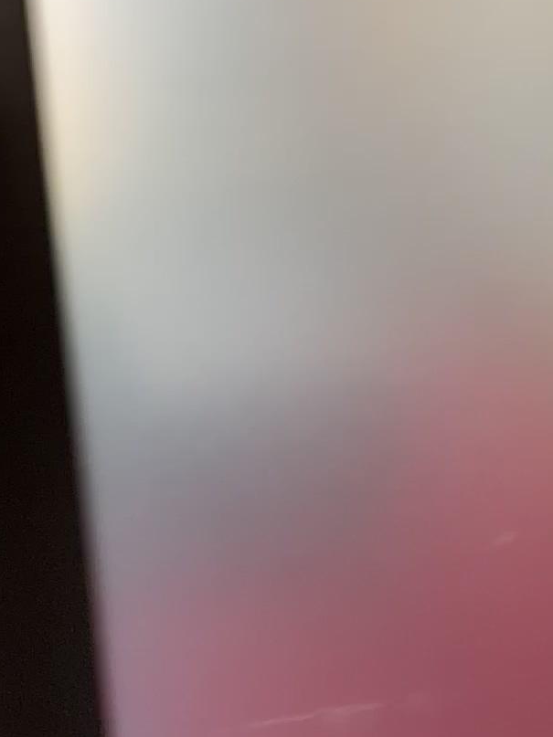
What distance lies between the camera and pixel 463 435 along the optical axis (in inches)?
47.4

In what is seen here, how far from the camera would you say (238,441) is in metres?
1.17

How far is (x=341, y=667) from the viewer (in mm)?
1229

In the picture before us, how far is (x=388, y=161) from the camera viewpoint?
114 centimetres

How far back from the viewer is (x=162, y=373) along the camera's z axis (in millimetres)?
1146

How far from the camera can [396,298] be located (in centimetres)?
117

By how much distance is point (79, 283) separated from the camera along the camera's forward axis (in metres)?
1.12
